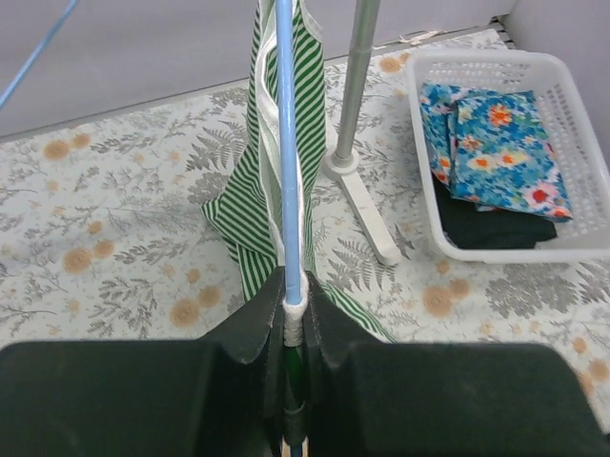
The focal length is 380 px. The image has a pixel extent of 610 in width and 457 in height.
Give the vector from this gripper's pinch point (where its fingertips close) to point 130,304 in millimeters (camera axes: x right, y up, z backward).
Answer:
(-236, -84, -378)

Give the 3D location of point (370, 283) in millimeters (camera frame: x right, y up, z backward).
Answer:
(108, -76, -555)

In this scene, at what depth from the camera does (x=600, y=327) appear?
1.799 ft

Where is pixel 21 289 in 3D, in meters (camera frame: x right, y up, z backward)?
(-0.394, -0.083, -0.527)

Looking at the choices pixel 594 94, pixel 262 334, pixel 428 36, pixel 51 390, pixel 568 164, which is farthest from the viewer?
pixel 428 36

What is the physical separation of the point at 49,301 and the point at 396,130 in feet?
1.99

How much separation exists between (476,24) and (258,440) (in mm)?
938

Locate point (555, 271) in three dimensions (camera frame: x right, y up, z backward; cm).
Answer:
(40.2, -6.2, -57.6)

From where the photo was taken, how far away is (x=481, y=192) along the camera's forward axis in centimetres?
54.7

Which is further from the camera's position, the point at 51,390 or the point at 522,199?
the point at 522,199

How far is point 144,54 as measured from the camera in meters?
0.59

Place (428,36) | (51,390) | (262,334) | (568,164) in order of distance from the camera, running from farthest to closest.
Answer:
(428,36) → (568,164) → (262,334) → (51,390)

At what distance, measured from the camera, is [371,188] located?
612 mm

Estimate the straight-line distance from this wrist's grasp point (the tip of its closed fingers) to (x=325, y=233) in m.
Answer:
0.43

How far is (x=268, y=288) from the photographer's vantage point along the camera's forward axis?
0.388 ft

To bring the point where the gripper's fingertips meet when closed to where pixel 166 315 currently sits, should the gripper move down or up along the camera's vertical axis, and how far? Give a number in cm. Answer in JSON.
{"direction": "down", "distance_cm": 10.0}

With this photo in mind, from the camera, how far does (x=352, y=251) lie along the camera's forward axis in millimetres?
571

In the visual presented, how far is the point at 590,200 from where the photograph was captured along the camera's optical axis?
1.737 ft

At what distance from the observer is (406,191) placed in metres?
0.61

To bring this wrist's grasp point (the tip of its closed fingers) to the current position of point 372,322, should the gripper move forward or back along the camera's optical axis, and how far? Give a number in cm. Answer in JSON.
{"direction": "forward", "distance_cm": 34.1}

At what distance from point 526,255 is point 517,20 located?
1.906 feet

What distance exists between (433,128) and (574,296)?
33.8 cm

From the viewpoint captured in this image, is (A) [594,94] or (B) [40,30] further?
(A) [594,94]

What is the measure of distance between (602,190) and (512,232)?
0.13 m

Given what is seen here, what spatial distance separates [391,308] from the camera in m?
0.54

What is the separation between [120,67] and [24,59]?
0.417ft

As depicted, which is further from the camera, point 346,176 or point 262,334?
point 346,176
